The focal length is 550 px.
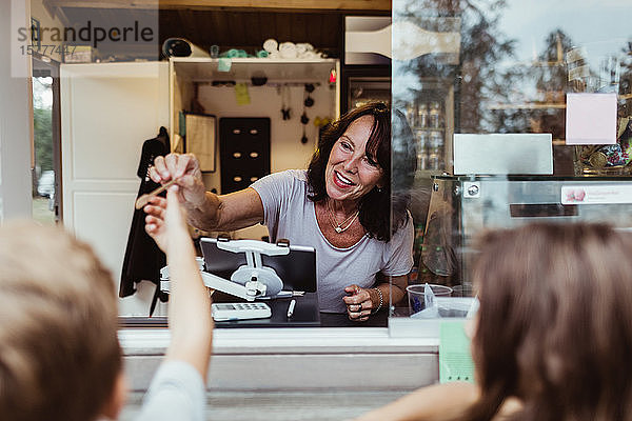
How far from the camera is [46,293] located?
1.77ft

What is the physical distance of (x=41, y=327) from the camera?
52 centimetres

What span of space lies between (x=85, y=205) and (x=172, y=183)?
8.60 feet

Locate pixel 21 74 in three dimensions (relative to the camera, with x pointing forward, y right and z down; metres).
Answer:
(2.10, -1.12, -0.52)

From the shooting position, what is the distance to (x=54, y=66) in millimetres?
3355

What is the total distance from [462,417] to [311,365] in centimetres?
45

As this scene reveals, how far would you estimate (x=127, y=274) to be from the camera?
324 centimetres

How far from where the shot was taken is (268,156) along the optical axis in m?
4.25

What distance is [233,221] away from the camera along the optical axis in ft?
5.93

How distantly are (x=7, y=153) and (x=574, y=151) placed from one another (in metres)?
1.77

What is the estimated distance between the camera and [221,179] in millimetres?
4184

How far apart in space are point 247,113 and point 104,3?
1.27 m

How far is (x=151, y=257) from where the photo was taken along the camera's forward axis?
3.31m

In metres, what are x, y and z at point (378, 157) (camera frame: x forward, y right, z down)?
(1.77, 0.20, -0.17)

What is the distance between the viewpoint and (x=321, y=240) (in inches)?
74.6

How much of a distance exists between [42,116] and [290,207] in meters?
2.12

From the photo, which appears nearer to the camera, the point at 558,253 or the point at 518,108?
the point at 558,253

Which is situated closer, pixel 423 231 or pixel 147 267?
pixel 423 231

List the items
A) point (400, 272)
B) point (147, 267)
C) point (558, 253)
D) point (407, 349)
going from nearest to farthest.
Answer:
1. point (558, 253)
2. point (407, 349)
3. point (400, 272)
4. point (147, 267)

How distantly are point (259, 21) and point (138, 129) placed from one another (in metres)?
1.08

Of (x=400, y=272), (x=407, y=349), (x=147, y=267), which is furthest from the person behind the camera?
(x=147, y=267)

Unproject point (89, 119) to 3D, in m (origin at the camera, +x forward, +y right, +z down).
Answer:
(3.44, -1.42, -0.57)

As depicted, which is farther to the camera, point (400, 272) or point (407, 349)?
point (400, 272)
